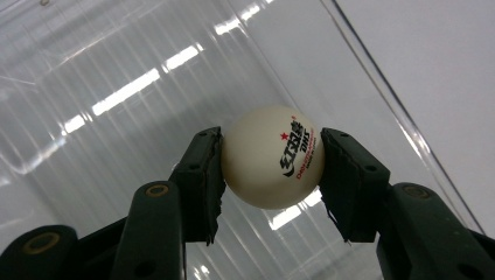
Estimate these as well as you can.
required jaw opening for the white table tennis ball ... 3.7 centimeters
